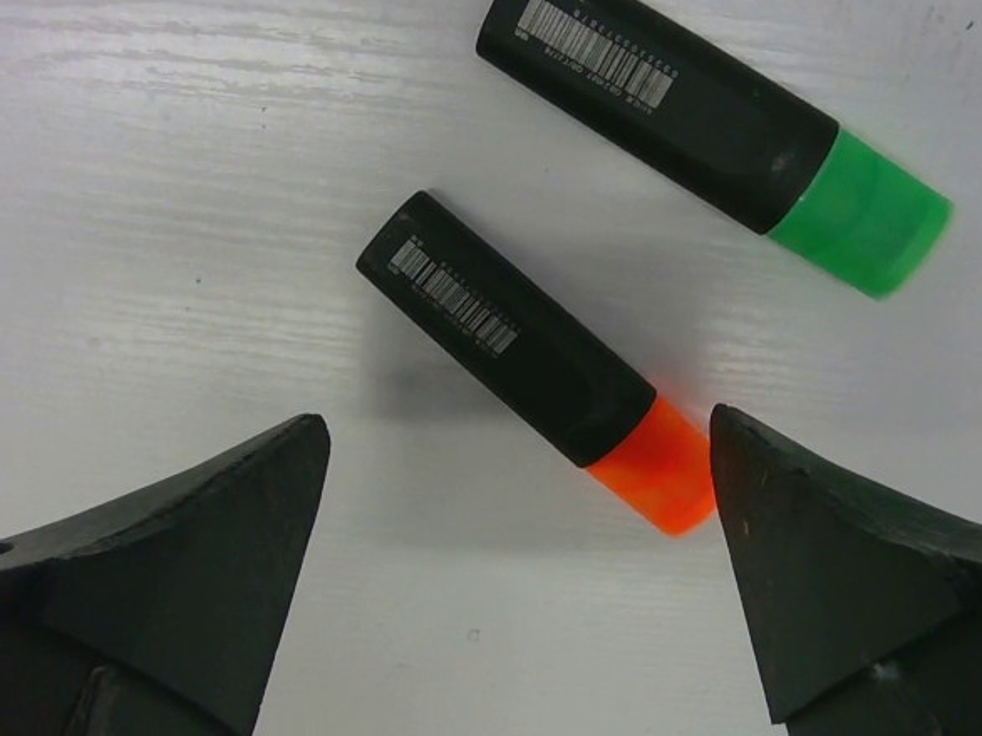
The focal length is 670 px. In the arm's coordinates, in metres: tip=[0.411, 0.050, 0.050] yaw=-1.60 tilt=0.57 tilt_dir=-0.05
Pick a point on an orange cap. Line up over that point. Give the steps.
Orange cap: pixel (657, 468)
Spot straight below the gripper: (516, 411)
Gap right in the image ≈ 0.033 m
Gap up in the image ≈ -0.015 m
Image right, in the arm's axes = (cos(yaw), sin(yaw)) = (cos(-1.60), sin(-1.60)) = (-0.029, -1.000)
Image up, in the arm's axes = (-sin(yaw), cos(yaw)) = (1.000, -0.029)
Move = gap right * image right + gap up * image up = 0.033 * (-0.029, -1.000) + (-0.015) * (1.000, -0.029) = (-0.016, -0.033) m
Goal = tip + move = (0.411, 0.050) + (-0.016, -0.033) = (0.395, 0.017) m
Distance to move = sqrt((-0.016)^2 + (-0.033)^2) = 0.037 m
Lined up already (within 0.02 m)? 0.037 >= 0.02, so no
